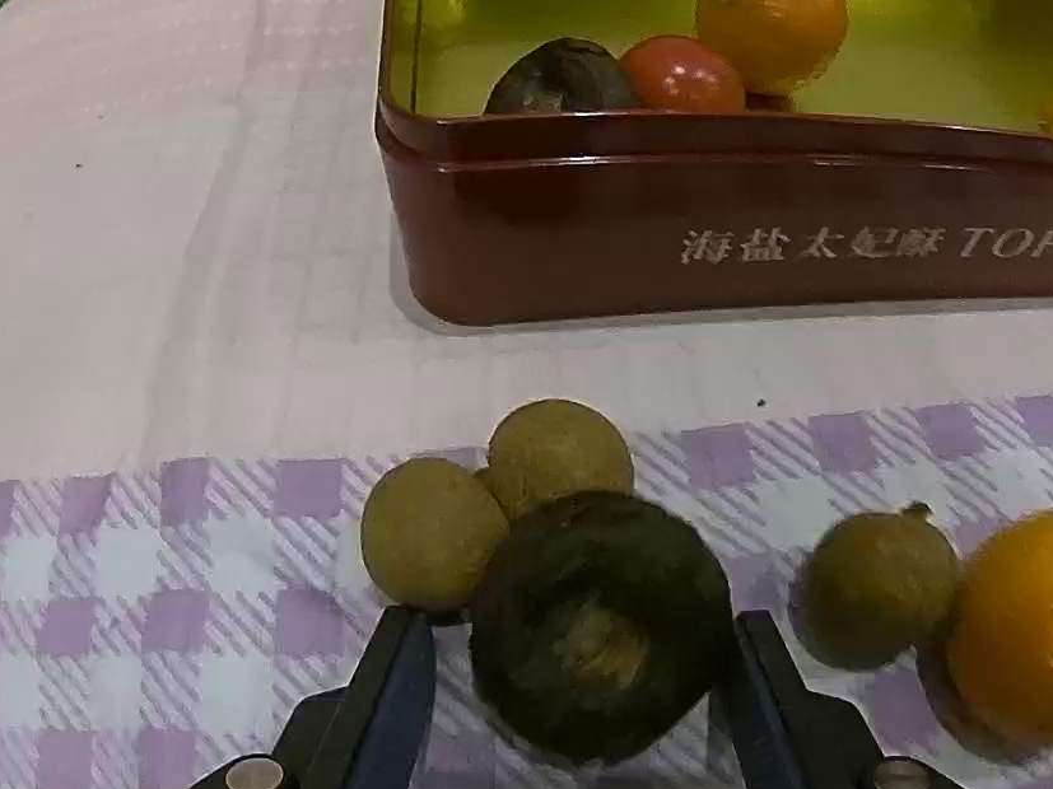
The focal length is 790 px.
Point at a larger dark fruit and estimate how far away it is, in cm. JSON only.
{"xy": [601, 610], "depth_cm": 10.5}
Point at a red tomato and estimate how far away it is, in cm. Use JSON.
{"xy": [679, 75], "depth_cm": 16.2}
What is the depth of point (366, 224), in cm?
17.2
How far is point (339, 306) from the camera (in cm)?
16.1
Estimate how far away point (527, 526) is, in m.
0.111
